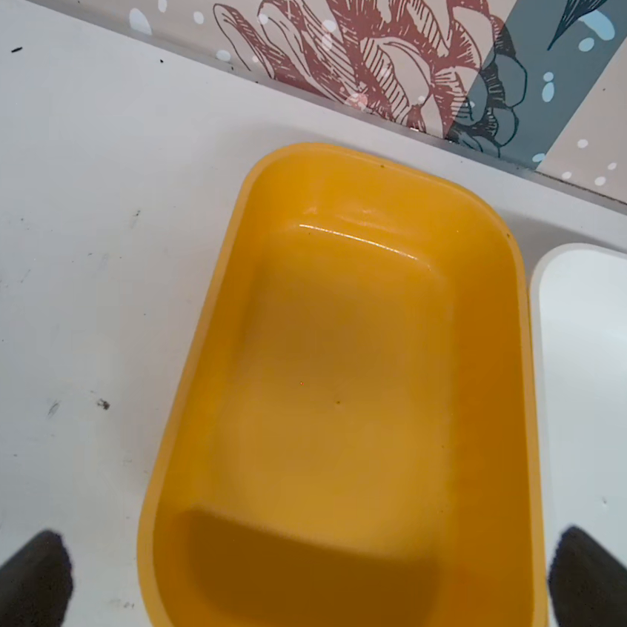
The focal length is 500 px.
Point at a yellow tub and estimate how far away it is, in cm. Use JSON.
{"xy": [342, 574], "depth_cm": 24.5}
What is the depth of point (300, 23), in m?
0.401
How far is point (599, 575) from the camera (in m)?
0.080
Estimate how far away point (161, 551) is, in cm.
19.1
